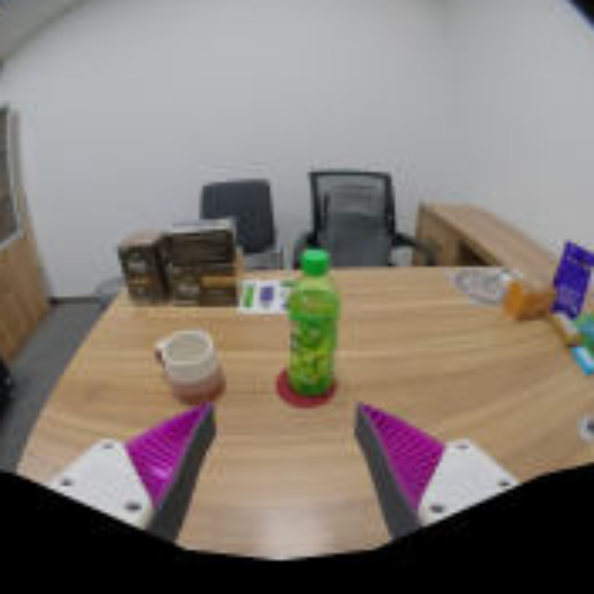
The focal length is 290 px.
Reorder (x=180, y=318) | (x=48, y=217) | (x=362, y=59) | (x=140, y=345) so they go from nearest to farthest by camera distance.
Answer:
(x=140, y=345) < (x=180, y=318) < (x=362, y=59) < (x=48, y=217)

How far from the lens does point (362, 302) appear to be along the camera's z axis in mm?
613

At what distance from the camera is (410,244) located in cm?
131.2

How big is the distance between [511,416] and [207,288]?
0.604 metres

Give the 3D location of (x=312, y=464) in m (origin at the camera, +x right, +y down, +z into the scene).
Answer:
(0.020, 0.200, 0.313)

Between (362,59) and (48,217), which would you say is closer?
(362,59)

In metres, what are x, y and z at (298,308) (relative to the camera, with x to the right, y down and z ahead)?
(0.002, 0.013, 0.337)

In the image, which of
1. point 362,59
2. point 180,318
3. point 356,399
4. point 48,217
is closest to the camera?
point 356,399

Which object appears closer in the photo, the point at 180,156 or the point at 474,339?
the point at 474,339

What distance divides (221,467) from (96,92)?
215.3cm

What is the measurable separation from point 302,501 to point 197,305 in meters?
0.446

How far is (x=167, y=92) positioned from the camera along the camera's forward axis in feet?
4.282

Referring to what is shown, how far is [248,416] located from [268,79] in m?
1.696

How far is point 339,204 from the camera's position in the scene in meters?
1.252

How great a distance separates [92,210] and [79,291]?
74.0 centimetres

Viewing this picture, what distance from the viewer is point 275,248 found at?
5.079 ft

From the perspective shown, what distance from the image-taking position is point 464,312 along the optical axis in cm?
57.2

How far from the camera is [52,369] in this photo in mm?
1339

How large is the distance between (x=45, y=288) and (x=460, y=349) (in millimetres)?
2906

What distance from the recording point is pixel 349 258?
127.5cm

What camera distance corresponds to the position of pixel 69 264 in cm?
181.3

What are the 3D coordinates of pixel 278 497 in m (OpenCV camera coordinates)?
(-0.018, 0.225, 0.273)

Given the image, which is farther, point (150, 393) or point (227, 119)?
point (227, 119)
